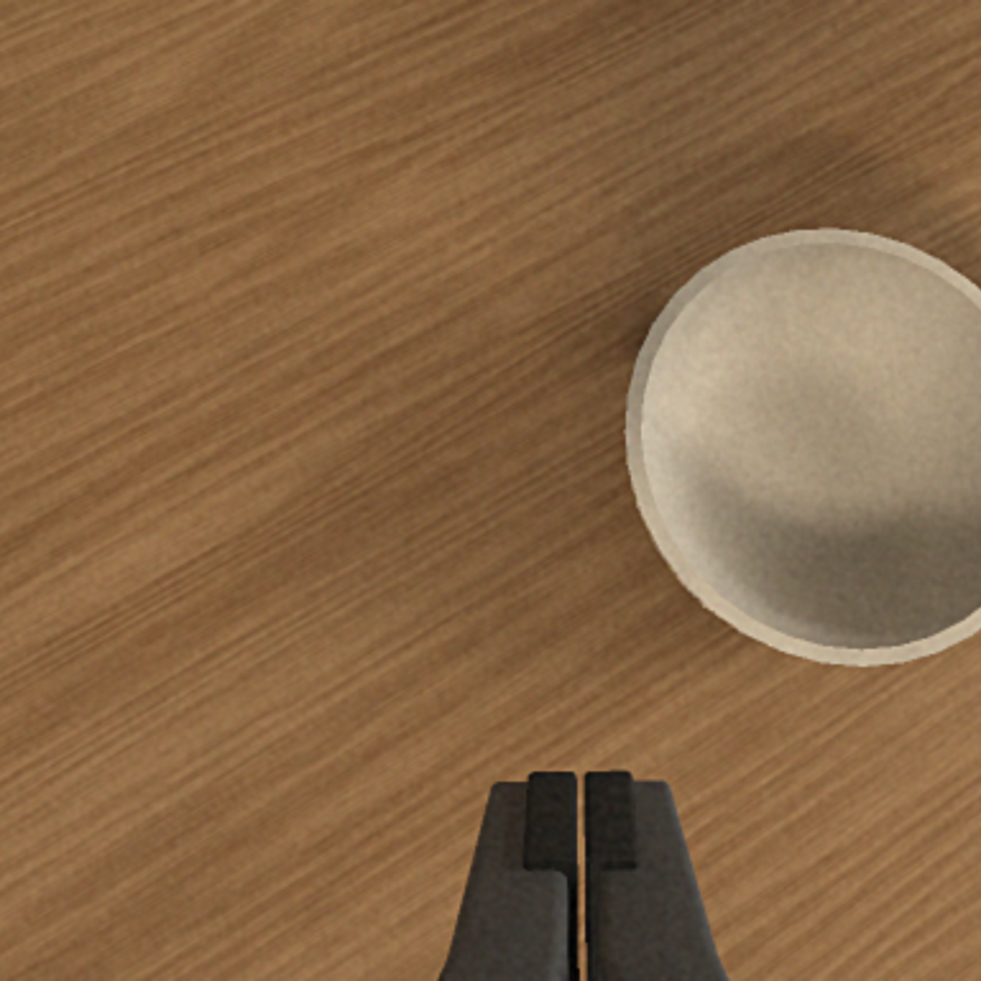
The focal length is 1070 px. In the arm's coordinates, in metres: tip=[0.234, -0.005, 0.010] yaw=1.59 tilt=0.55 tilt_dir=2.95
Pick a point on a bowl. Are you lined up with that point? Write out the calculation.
Bowl: at (841, 448)
Spot straight below the gripper: (518, 796)
Error right in the image: about 0.068 m
Error up in the image: about 0.071 m
Image right, in the arm's axes = (cos(yaw), sin(yaw)) = (cos(1.59), sin(1.59)) = (-0.019, 1.000)
Image up, in the arm's axes = (-sin(yaw), cos(yaw)) = (-1.000, -0.019)
Move = error right * image right + error up * image up = 0.068 * (-0.019, 1.000) + 0.071 * (-1.000, -0.019) = (-0.072, 0.067) m
Target = tip + move = (0.234, -0.005) + (-0.072, 0.067) = (0.162, 0.062) m
Length of the move = sqrt((-0.072)^2 + 0.067^2) = 0.098 m
Lined up (within 0.02 m)? 0.098 >= 0.02, so no
